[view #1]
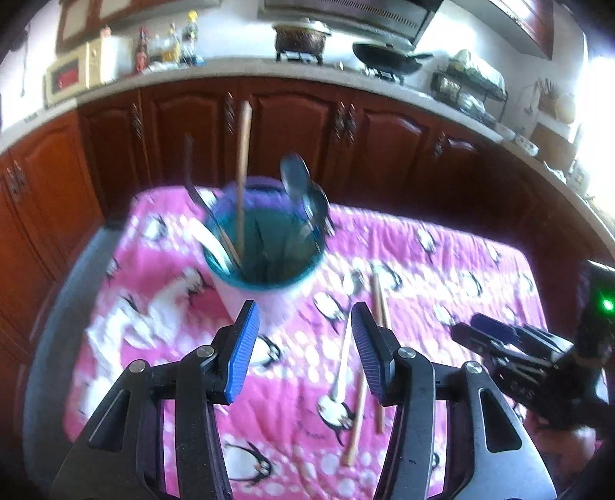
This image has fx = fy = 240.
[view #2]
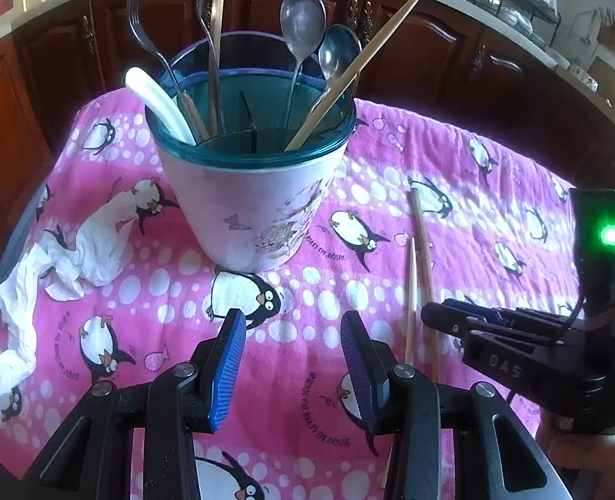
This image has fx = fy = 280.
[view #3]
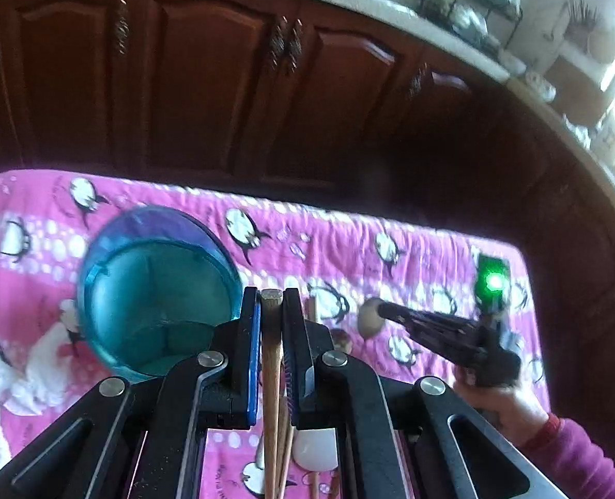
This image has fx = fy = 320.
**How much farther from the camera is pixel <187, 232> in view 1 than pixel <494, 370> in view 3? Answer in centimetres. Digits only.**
9.5

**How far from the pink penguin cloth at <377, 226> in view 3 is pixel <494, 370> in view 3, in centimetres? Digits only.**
24.4

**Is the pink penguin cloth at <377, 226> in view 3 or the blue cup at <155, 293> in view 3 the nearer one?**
blue cup

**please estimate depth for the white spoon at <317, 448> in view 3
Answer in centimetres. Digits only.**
27.5

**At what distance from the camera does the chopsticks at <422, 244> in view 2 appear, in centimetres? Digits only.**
25.0

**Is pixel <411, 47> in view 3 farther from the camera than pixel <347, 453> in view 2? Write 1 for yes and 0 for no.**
1

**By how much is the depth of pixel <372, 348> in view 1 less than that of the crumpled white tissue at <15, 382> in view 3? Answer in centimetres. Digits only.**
9.8

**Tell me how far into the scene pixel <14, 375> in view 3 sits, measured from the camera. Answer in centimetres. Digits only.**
18.5

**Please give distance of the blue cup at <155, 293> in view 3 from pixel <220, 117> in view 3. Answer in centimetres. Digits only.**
73.2

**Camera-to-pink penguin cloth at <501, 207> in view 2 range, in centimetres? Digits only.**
30.5

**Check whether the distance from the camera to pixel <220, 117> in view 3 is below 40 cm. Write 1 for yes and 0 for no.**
0

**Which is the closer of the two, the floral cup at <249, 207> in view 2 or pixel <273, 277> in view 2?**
floral cup at <249, 207> in view 2

